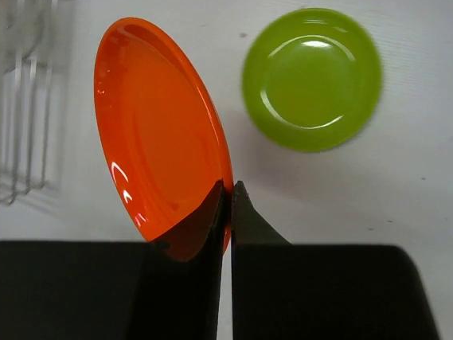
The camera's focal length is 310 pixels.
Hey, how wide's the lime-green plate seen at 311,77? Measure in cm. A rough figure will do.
15 centimetres
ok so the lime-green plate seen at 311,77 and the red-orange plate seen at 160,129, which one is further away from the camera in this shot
The lime-green plate
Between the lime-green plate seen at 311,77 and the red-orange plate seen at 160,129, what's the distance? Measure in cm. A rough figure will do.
20 centimetres
